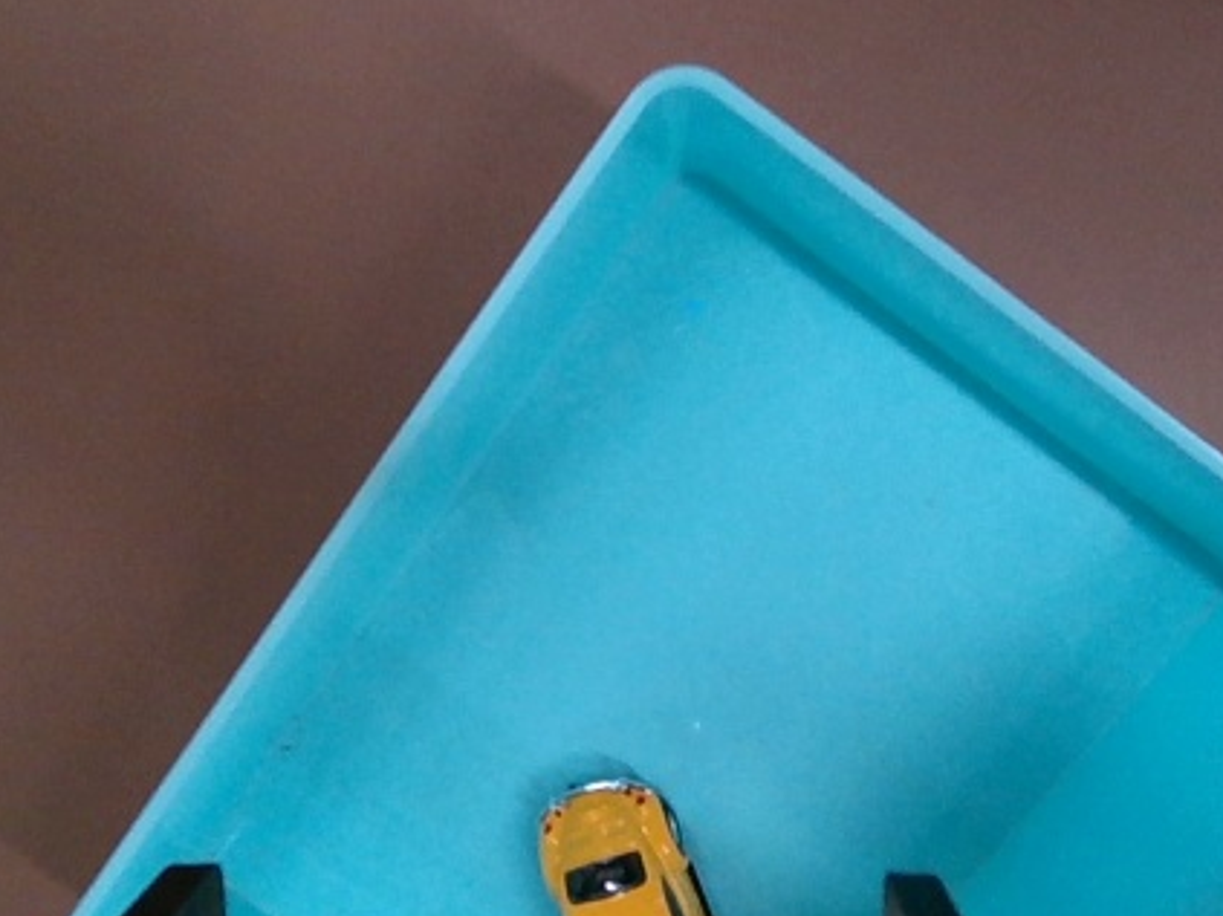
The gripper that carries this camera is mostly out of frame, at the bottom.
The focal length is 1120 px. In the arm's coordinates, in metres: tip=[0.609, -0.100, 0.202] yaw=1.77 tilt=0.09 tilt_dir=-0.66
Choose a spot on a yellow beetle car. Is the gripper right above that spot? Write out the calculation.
Yellow beetle car: pixel (614, 862)
Going straight down, the gripper lands at: (639, 563)
Offset right in the picture ≈ -0.008 m
Offset up in the picture ≈ -0.093 m
Picture right, in the arm's axes = (cos(yaw), sin(yaw)) = (cos(1.77), sin(1.77)) = (-0.198, 0.980)
Picture up, in the arm's axes = (-sin(yaw), cos(yaw)) = (-0.980, -0.198)
Move = offset right × picture right + offset up × picture up = -0.008 × (-0.198, 0.980) + (-0.093) × (-0.980, -0.198) = (0.093, 0.011) m
Target = tip + move = (0.609, -0.100) + (0.093, 0.011) = (0.702, -0.089) m
Length of the move = √(0.093² + 0.011²) = 0.094 m
Lined up (within 0.02 m)? 0.094 ≥ 0.02, so no
